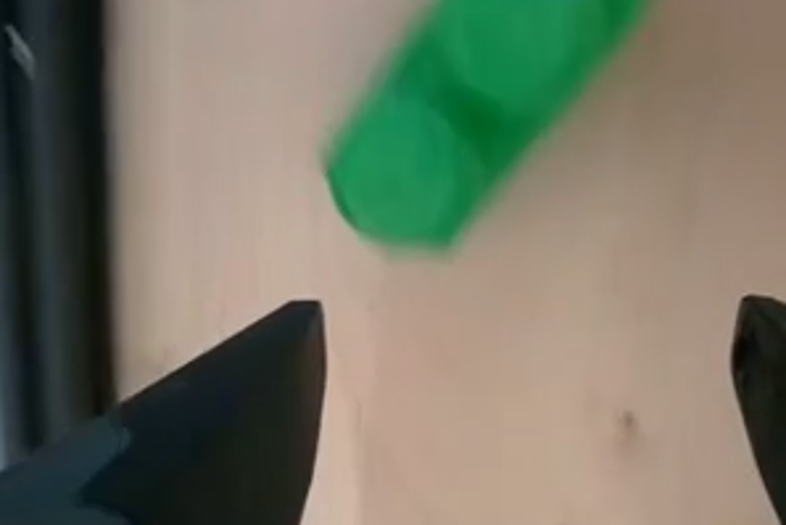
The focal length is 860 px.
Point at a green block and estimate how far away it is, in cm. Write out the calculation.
Location: (526, 25)
Endpoints: (411, 35), (544, 130)
Apparent size = √((544 − 411)² + (130 − 35)²) = 163 px
Physical size ≈ 2.7 cm
Depth = focal length × physical size / apparent size = 860 × 2.7 / 163 = 14.2 cm
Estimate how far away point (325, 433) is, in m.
0.211
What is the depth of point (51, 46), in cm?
17.6
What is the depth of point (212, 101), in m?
0.187
